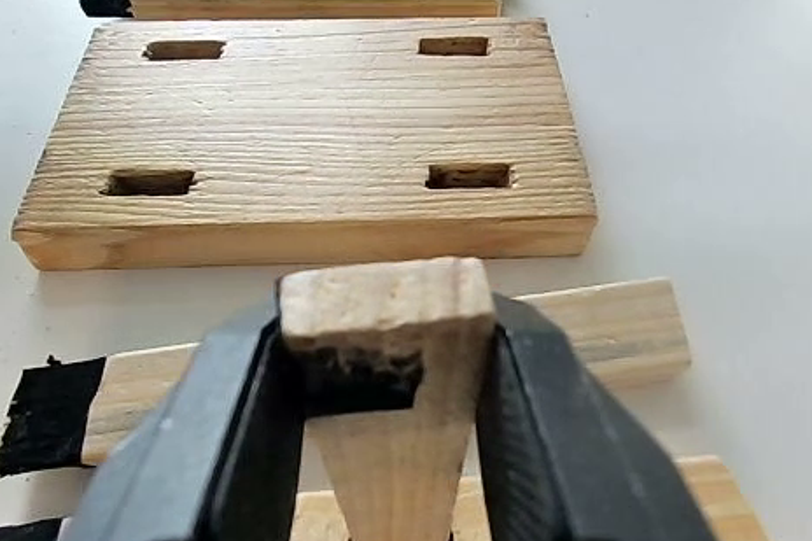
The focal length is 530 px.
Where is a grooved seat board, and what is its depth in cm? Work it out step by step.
Position in the image: (287, 140)
Opposite edges: (45, 146), (574, 133)
Size in the image = sqrt((574 - 45)^2 + (146 - 133)^2) = 529 px
True size ≈ 22.7 cm
Distance = focal length * true size / size in the image = 530 * 22.7 / 529 = 22.7 cm
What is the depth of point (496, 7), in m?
0.297
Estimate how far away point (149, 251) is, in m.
0.215
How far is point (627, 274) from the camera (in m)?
0.228
